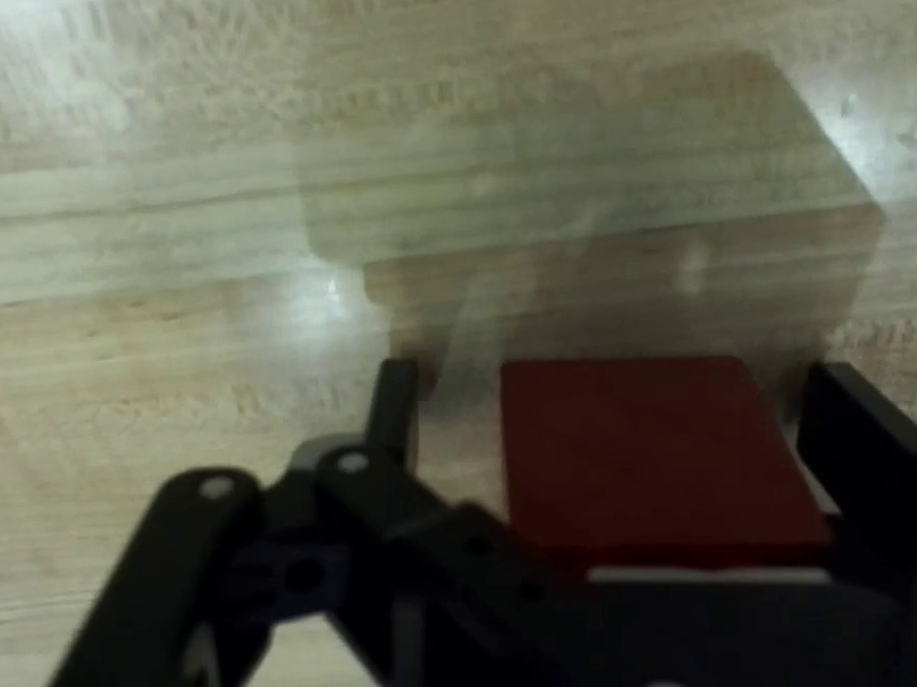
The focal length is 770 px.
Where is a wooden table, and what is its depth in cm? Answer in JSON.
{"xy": [61, 381], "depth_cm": 16.2}
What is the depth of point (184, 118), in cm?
13.2
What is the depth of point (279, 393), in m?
0.164
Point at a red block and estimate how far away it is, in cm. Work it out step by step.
Location: (654, 444)
Edge pixels: (503, 467), (796, 460)
Span in pixels = sqrt((796 - 503)^2 + (467 - 460)^2) = 293 px
Actual span ≈ 5.0 cm
Distance = focal length * actual span / span in pixels = 770 * 5.0 / 293 = 13.1 cm
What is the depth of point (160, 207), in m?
0.141
